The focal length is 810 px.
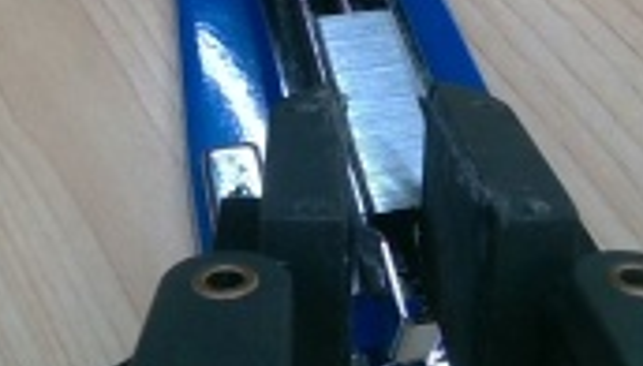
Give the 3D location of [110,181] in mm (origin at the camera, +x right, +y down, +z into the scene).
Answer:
(-39, -1, 149)

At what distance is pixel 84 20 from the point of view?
0.168 m

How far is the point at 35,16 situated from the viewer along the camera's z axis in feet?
0.548

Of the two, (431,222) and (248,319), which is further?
(431,222)

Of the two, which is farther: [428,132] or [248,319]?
[428,132]

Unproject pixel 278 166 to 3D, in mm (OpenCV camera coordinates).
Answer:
(-4, -2, 82)

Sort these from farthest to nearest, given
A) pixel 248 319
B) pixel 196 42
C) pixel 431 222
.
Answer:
pixel 196 42 → pixel 431 222 → pixel 248 319

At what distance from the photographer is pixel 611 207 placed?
0.153 metres

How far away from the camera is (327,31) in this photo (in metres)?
0.120

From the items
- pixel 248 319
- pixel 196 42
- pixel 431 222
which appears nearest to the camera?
pixel 248 319

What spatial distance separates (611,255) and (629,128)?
96mm

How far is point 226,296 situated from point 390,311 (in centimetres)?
3.2

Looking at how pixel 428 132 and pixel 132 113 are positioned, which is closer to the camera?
pixel 428 132

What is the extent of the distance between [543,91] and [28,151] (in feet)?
0.336

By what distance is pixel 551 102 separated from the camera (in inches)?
6.48

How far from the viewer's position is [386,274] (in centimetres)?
9.6

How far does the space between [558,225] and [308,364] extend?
0.027 meters

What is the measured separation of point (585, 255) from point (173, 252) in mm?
85

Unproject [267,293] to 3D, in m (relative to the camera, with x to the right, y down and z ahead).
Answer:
(-0.005, 0.009, 0.070)

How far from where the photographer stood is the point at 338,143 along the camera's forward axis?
8.7 cm

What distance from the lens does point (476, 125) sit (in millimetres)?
89

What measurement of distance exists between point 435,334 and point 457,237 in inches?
0.81

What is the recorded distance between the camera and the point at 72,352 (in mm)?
134
